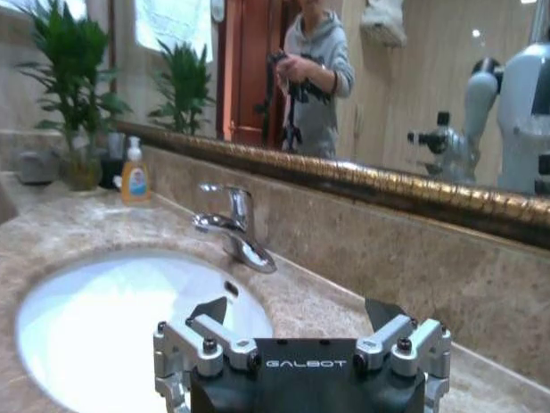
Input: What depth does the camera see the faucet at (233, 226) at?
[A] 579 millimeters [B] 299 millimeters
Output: A
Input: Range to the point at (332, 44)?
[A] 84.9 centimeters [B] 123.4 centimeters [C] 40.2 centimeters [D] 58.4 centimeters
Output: B
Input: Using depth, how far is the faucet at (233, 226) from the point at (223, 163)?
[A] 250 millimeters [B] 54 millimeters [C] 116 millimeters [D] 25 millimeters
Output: A
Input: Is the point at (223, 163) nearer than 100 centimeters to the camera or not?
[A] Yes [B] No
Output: A
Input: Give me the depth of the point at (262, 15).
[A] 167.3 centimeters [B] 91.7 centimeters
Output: A
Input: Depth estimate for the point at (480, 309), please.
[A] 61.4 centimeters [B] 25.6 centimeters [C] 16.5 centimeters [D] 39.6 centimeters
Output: D
